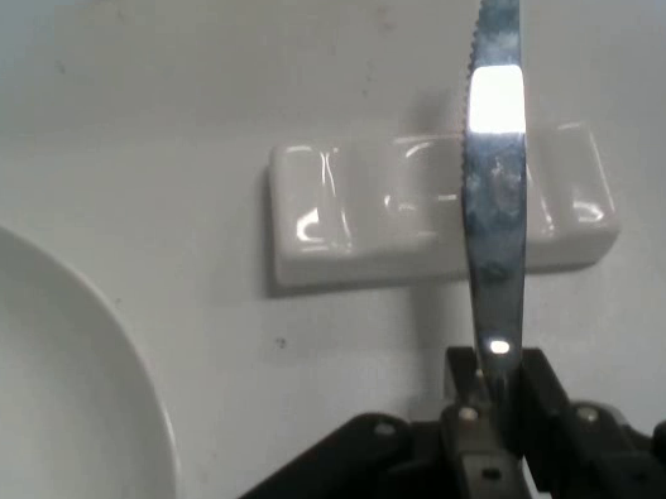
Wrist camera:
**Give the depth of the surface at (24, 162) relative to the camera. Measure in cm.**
Roughly 25.4 centimeters

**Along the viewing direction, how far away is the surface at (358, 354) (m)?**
Roughly 0.235 meters

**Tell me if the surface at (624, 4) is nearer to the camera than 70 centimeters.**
Yes

